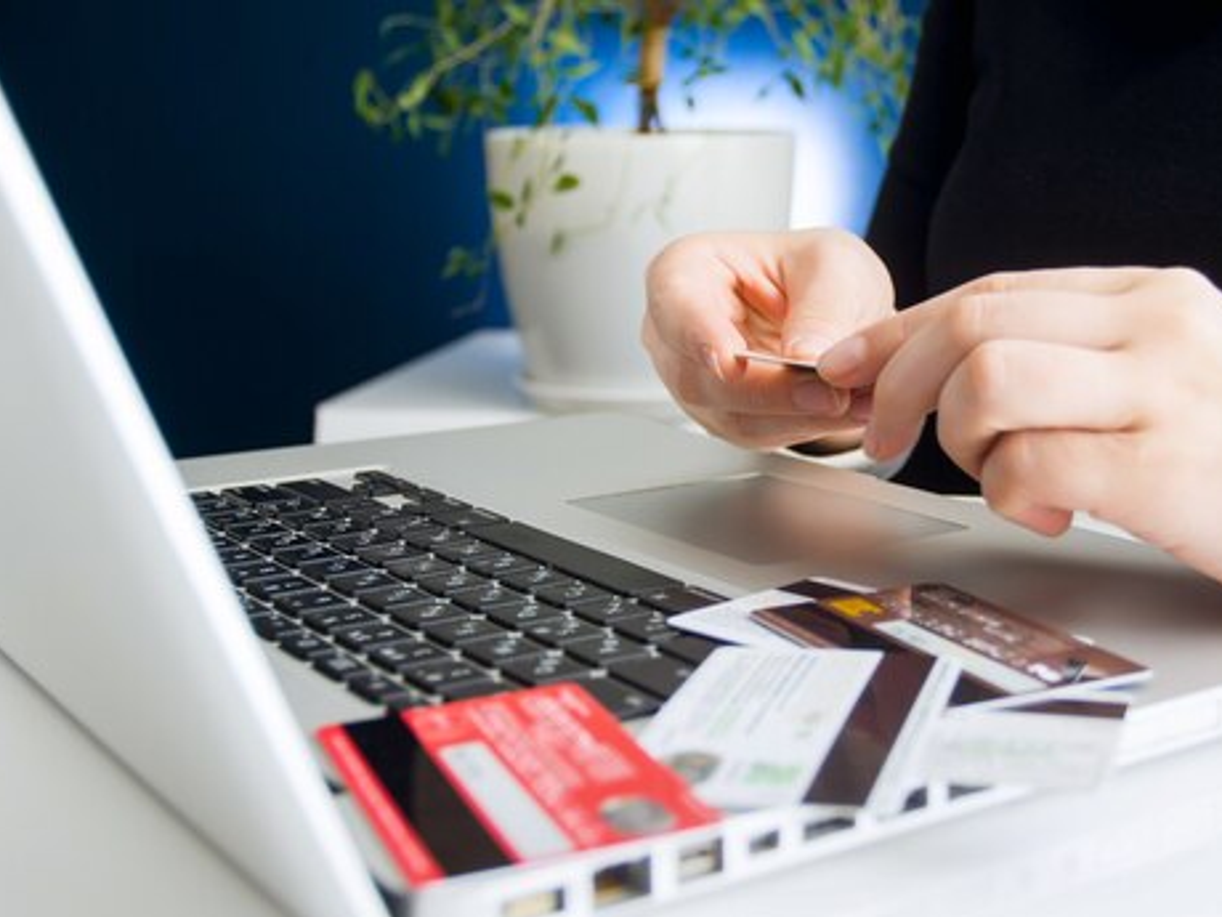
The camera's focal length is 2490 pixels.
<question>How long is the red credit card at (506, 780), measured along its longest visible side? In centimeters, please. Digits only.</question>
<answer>8.5</answer>
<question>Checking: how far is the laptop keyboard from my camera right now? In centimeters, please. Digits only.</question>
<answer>69.1</answer>
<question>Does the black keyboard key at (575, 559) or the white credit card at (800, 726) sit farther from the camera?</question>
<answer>black keyboard key</answer>
